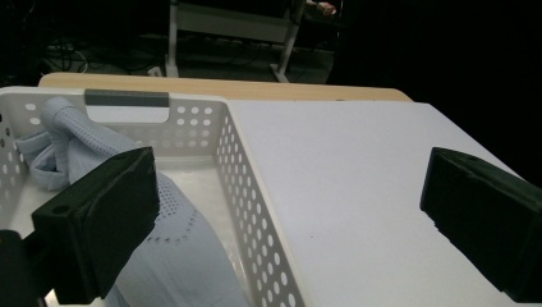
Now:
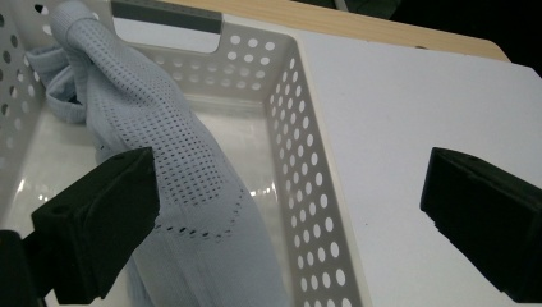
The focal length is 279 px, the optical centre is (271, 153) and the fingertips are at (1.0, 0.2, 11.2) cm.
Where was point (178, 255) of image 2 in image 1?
[146, 256]
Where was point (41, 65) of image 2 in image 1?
[27, 147]
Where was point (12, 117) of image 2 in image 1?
[3, 188]
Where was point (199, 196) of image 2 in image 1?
[160, 214]
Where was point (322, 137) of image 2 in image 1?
[251, 163]
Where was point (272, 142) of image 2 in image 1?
[223, 183]
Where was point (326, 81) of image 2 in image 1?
[263, 134]
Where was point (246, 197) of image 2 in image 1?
[198, 215]
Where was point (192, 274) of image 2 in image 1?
[158, 268]
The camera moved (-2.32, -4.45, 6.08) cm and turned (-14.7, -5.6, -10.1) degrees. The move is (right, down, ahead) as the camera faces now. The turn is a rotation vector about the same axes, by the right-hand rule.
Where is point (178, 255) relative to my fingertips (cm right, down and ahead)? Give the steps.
In image 1: (146, 256)
Lens distortion: small
Without the rotation = (146, 256) rotated by (14.7, 5.6, 10.1) degrees = (174, 159)
Shift in y = 159 - 255 = -96 px
Pixels from centre = 159 - 153 = 6 px
Depth = (focal length * move down - pixels from centre * move ahead) / shift = (279 * (-4.45) - 6 * 6.08) / (-96) = (-1241.55 - 36.48) / (-96) = -1278.03 / (-96) = 13.3 cm
Right of the camera = (x - centre x) * depth / focal length = (178 - 271) * 13.3 / 279 = -4.4 cm
Down from the camera = (y - centre y) * depth / focal length = (255 - 153) * 13.3 / 279 = 4.9 cm
Offset = (right, down, depth) - fingertips = (-4.4, 4.9, 13.3) - (1.0, 0.2, 11.2) = (-5.4, 4.7, 2.1) cm
Would closing now pinch that exact spot? no
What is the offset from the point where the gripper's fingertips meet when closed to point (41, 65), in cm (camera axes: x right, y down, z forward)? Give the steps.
In image 1: (27, 147)
Lens distortion: small
Without the rotation = (27, 147) rotated by (14.7, 5.6, 10.1) degrees = (70, 37)
Shift in x = 70 - 41 = 29 px
Pixels from centre = 70 - 271 = -201 px
Depth = (focal length * move right - pixels from centre * move ahead) / shift = (279 * (-2.32) - (-201) * 6.08) / 29 = (-647.28 - (-1222.08)) / 29 = 574.8 / 29 = 19.8 cm
Right of the camera ~ -16.5 cm
Down from the camera ~ -6.3 cm
Offset = (right, down, depth) - fingertips = (-16.5, -6.3, 19.8) - (1.0, 0.2, 11.2) = (-17.5, -6.5, 8.6) cm
Would closing now pinch that exact spot? no
